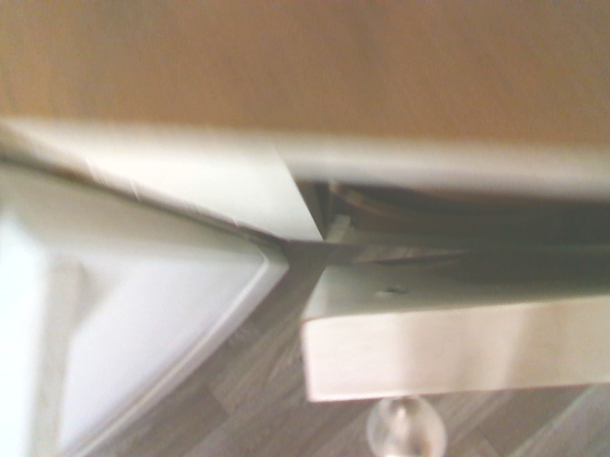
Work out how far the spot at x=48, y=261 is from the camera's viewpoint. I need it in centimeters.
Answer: 18.9 cm
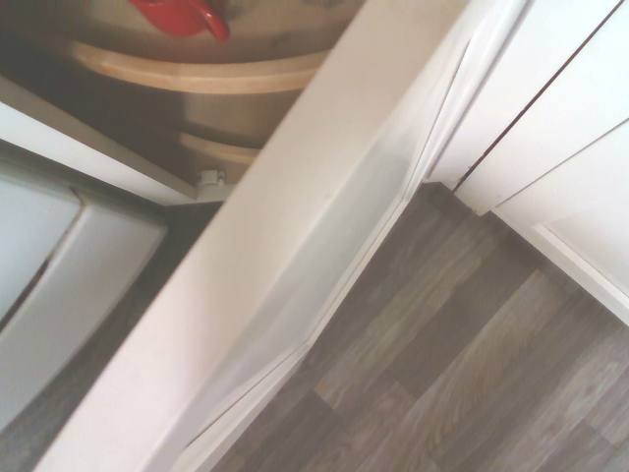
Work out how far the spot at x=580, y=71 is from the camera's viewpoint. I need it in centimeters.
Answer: 40.8 cm
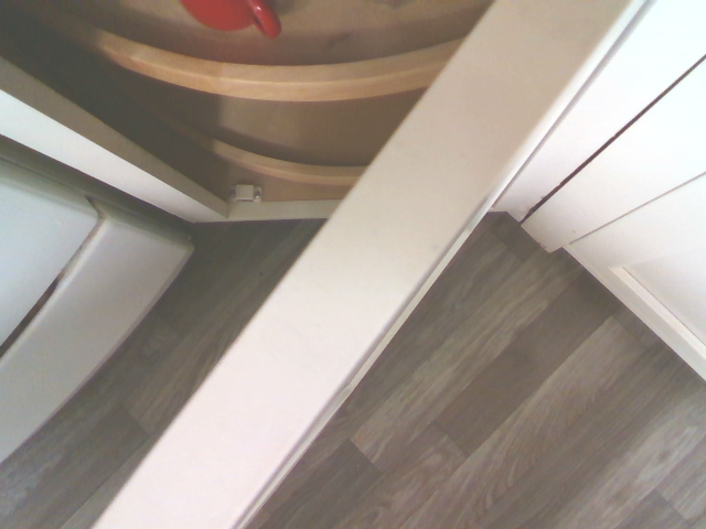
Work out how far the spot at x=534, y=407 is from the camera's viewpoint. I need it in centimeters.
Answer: 89.6 cm
